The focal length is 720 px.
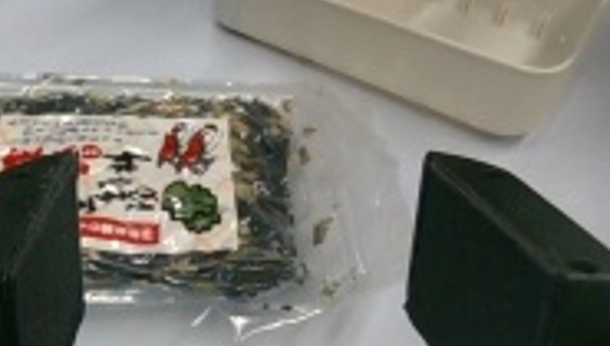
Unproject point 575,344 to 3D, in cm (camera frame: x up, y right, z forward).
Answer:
(-1.9, 2.9, 8.2)

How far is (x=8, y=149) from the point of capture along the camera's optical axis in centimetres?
34.0

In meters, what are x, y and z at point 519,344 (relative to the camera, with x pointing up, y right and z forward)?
(-0.020, 0.025, 0.086)

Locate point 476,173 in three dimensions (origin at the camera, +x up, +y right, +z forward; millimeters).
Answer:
(0, 24, 105)

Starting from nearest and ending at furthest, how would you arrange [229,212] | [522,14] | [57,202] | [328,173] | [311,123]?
[57,202], [229,212], [328,173], [311,123], [522,14]

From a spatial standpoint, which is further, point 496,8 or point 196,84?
point 496,8

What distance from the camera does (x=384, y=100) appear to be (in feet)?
1.439

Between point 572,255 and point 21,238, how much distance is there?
0.063 meters

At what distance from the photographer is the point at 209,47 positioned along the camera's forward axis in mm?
460

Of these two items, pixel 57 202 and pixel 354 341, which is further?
pixel 354 341

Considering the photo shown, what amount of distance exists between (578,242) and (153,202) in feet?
0.843

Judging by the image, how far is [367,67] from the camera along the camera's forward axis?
43.2cm

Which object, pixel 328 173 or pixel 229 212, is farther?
pixel 328 173

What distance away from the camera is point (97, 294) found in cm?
28.2

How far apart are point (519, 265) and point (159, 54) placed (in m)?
0.387

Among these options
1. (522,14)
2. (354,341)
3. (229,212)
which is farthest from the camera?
(522,14)

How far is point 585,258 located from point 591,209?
0.328 meters

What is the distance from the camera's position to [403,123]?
16.74 inches

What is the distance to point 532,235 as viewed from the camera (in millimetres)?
88

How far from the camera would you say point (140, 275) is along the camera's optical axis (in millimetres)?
291

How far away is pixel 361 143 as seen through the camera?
0.379m

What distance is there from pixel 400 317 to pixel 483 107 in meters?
0.146

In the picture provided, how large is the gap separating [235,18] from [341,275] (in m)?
0.215
